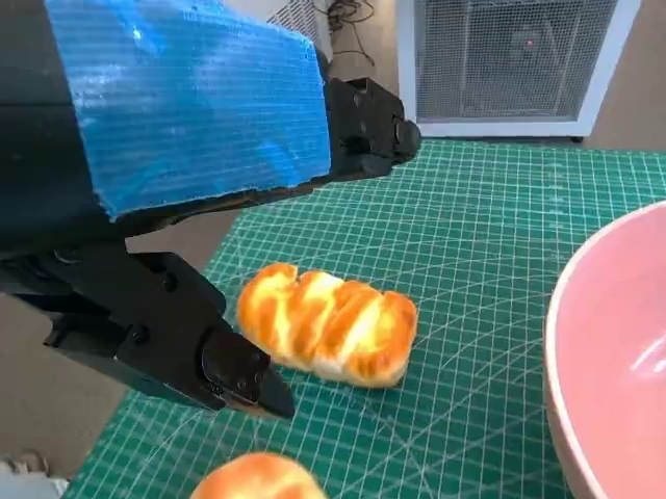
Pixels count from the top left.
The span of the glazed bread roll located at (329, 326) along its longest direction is 106 mm.
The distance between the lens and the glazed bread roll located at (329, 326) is 231 mm.
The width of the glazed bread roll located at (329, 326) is 56 mm.
